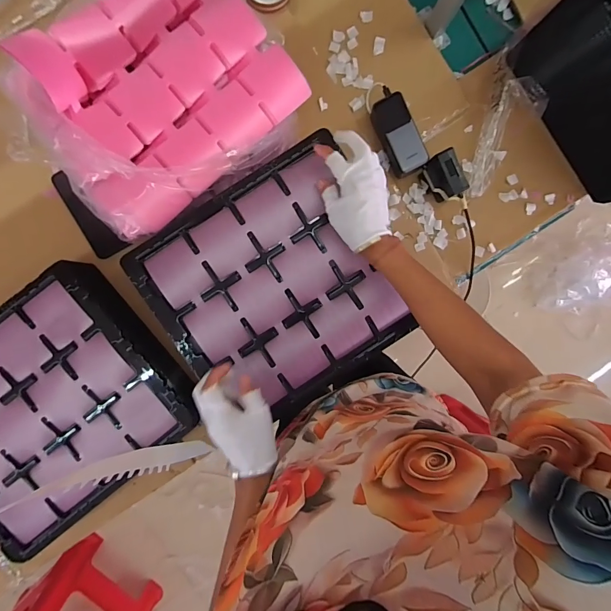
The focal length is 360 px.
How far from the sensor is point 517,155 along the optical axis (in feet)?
2.264

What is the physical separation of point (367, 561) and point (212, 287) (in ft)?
1.371

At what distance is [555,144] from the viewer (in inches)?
27.04

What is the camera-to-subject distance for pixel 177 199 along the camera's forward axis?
56.2cm

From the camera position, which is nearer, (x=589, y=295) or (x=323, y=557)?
(x=323, y=557)

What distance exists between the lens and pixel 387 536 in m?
0.257

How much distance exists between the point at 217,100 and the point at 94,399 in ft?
1.679

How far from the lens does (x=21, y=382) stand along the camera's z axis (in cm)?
58.7

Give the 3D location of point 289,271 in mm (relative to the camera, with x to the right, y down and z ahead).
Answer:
(-24, -53, 570)

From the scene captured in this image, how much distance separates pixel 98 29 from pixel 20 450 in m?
0.665

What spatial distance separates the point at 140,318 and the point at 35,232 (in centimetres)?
28.2

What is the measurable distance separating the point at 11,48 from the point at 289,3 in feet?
1.498

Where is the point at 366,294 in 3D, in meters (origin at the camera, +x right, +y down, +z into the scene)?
(0.096, -0.017, 0.575)

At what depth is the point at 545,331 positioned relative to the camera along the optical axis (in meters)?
1.633

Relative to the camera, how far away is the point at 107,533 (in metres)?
1.599

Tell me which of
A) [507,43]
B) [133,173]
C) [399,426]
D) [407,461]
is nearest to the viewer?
[407,461]

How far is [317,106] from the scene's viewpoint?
664mm

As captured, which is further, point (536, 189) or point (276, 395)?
point (536, 189)

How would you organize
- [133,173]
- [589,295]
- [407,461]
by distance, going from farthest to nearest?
1. [589,295]
2. [133,173]
3. [407,461]

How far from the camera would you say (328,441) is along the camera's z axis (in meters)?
0.418

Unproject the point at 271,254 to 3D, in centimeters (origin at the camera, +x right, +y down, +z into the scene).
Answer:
(-5.2, -7.9, 56.5)

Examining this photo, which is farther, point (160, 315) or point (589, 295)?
point (589, 295)

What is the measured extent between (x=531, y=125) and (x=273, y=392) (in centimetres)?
66.7
